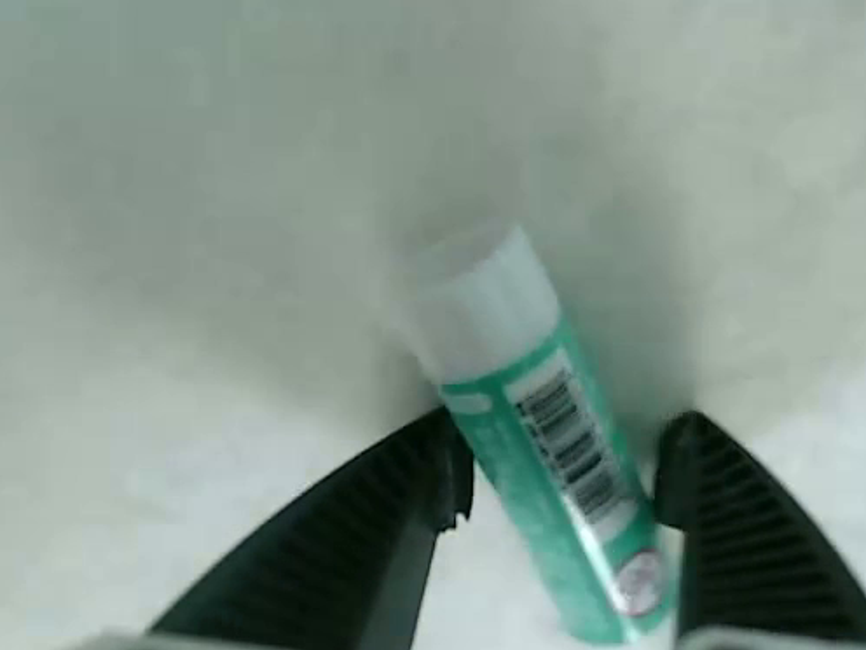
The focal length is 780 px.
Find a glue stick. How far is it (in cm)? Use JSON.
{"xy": [528, 388], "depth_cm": 12.3}
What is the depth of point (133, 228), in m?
0.12
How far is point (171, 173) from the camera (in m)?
0.12
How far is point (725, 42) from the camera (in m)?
0.12
